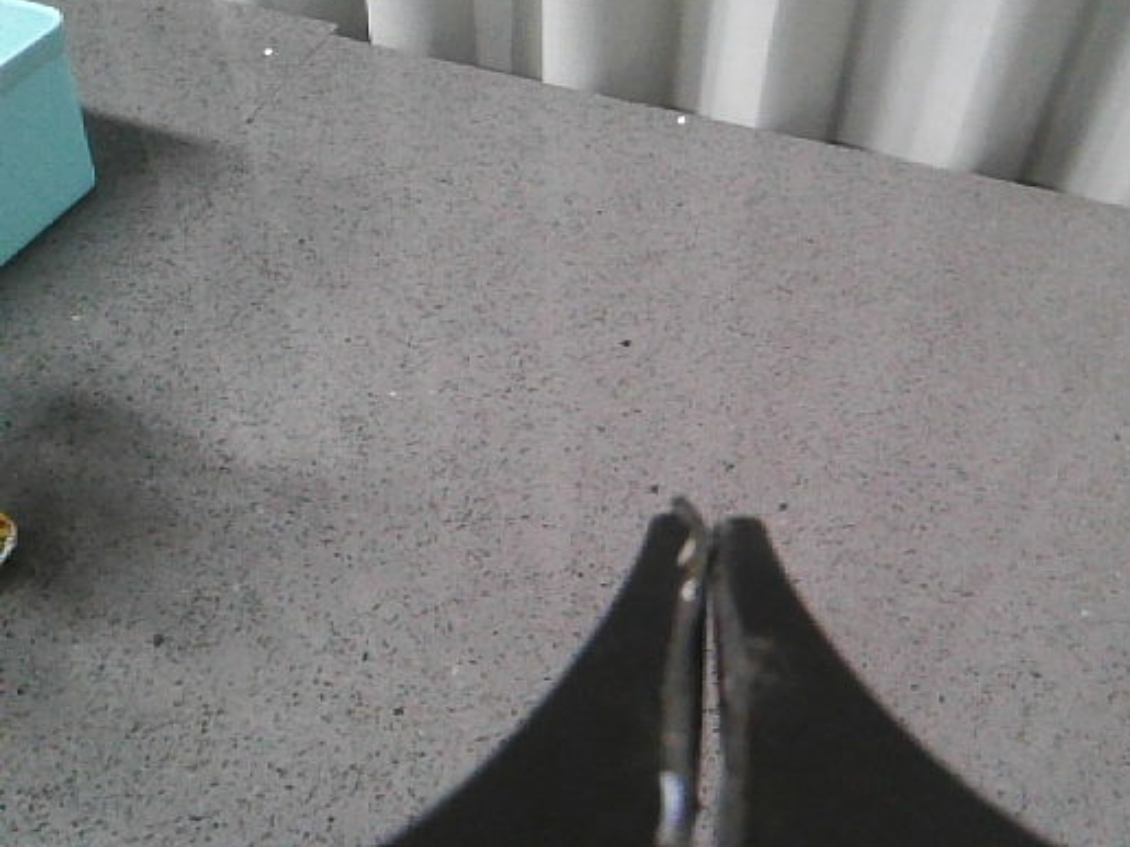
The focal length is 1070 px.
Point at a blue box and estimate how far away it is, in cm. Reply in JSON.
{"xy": [47, 161], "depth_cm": 54.8}
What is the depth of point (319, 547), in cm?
45.5
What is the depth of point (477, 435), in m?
0.505
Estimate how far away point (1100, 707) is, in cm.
43.9
